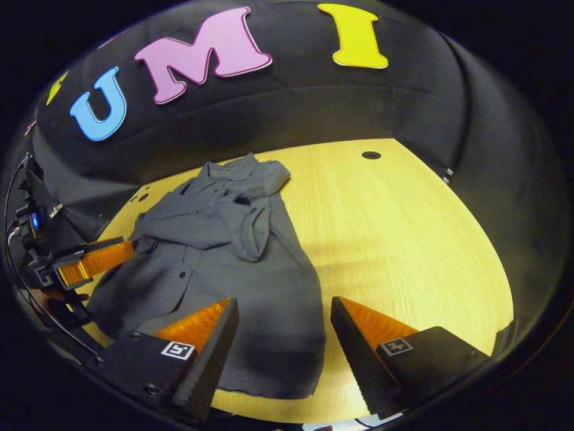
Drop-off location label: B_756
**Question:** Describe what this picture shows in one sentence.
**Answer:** A fisheye wrist view shows a dark grey shirt on a light wooden table, with gripper fingers in front and big colourful letters on a dark backdrop.

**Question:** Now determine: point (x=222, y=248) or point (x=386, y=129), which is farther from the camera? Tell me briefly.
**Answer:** That would be point (x=386, y=129).

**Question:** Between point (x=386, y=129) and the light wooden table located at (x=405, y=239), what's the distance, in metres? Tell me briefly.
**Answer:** It's about 0.492 meters.

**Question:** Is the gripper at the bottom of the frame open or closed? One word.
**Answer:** Open

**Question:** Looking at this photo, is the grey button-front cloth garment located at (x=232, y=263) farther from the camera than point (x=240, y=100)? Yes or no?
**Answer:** no

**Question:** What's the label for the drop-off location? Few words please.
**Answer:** B_756

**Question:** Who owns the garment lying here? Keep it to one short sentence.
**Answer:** I can't tell who owns it from the photo.

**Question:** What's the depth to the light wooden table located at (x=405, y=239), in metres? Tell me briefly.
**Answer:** Estimated at 0.262 meters.

